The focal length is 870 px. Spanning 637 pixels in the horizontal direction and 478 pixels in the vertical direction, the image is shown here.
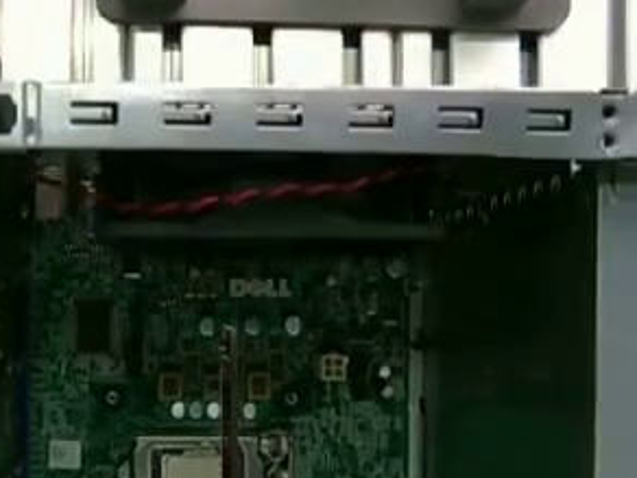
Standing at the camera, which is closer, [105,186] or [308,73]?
[105,186]

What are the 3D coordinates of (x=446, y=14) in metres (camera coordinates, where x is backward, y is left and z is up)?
(-0.397, -0.054, 0.097)

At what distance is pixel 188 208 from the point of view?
0.214m

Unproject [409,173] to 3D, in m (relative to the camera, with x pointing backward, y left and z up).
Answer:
(-0.228, -0.022, 0.016)

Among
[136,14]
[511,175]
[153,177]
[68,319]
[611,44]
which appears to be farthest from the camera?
[611,44]

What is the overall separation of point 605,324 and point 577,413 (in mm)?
26

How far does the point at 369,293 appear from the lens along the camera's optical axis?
0.372 m

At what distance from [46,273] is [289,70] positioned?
0.451 feet

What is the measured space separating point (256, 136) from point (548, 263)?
0.344ft

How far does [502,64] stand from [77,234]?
20.2 cm

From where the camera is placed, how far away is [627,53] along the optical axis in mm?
416

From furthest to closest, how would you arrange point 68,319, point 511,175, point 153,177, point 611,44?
1. point 611,44
2. point 68,319
3. point 511,175
4. point 153,177

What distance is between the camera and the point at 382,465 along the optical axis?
36.7cm

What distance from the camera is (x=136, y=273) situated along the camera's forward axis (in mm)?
353

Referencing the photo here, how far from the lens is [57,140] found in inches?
7.87

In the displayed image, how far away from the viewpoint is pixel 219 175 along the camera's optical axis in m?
0.220

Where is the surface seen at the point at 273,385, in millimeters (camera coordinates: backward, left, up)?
(-360, 19, -61)

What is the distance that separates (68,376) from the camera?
34.6 centimetres

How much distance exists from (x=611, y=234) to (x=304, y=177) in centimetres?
8.3

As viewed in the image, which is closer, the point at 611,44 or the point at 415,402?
the point at 415,402

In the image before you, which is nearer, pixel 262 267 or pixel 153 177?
pixel 153 177

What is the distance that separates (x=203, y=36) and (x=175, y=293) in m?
0.113

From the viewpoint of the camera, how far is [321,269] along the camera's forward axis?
0.369 meters
